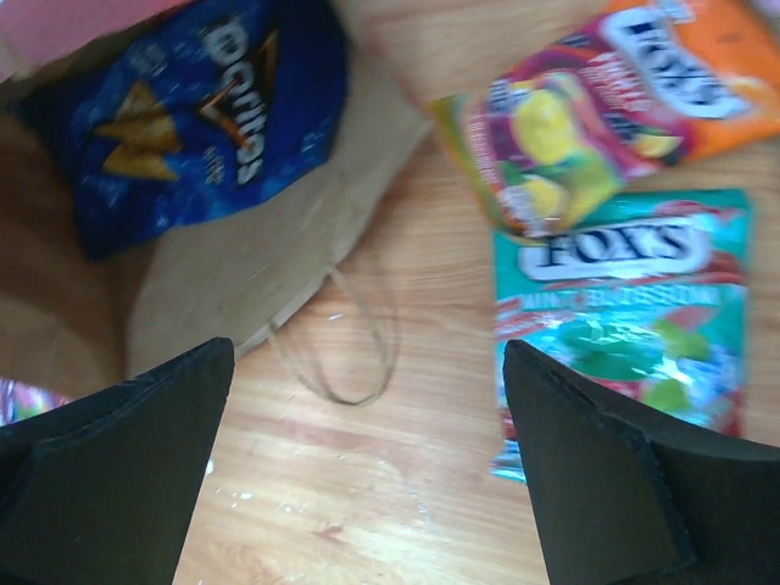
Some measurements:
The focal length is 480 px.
Question: left or right for the thin beige loop handle at 323,389
Use a full sentence.
Answer: Relative to the end effector, the thin beige loop handle at 323,389 falls on the left.

Question: How far apart are the jaw tips and the orange-red packet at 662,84? Tell me briefly.
Answer: Distance from the fingertips to the orange-red packet: 0.225 metres.

Question: What's the sideways correction so the jaws line up with the blue chip bag at 217,109? Use a full sentence.
Answer: Lining my fingers up with the blue chip bag at 217,109 takes a sideways move of 0.139 metres left.

Question: Would moving the gripper 0.035 metres in its pointing direction leave it still before the thin beige loop handle at 323,389? Yes or no?
Answer: Yes

Question: What's the remaining forward stroke to the blue chip bag at 217,109? Use a full sentence.
Answer: Moving straight along its axis, the tool tip reaches the level of the blue chip bag at 217,109 after 0.299 metres.

